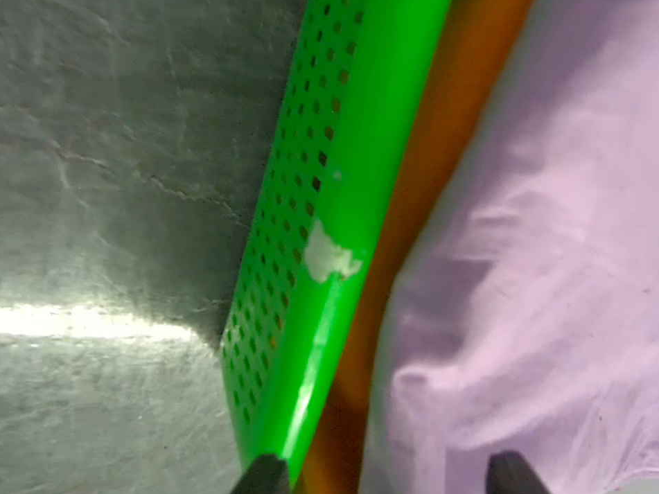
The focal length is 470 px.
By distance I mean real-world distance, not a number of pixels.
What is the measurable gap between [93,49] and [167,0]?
2.6cm

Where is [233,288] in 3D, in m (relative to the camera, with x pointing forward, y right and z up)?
(0.209, -0.040, -0.016)

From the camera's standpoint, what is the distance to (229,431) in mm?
248

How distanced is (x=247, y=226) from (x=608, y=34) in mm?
152

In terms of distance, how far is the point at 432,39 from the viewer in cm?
8.2

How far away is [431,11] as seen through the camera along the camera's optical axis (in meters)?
0.080

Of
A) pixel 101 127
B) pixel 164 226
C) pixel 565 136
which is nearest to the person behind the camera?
pixel 565 136

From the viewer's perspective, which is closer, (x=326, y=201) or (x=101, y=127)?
(x=326, y=201)

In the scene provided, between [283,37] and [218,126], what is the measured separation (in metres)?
0.039

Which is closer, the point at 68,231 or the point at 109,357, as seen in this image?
the point at 68,231

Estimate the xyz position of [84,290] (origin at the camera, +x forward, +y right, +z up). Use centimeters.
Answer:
(17.6, -8.5, -1.4)

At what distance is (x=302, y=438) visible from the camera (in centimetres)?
11.5

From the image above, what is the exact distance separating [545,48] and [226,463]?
0.807ft

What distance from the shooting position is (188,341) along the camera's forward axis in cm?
21.0

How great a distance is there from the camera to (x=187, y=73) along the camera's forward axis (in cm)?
15.9

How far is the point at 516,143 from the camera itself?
77mm

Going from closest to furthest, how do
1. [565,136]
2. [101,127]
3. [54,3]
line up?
[565,136] < [54,3] < [101,127]

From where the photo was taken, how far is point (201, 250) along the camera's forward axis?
19.2 cm

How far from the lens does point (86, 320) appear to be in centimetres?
18.1

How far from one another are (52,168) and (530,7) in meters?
0.143

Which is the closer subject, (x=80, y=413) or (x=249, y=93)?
(x=249, y=93)

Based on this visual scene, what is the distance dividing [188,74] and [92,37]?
0.095ft

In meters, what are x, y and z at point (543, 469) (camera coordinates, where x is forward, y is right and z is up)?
(0.169, 0.079, -0.076)
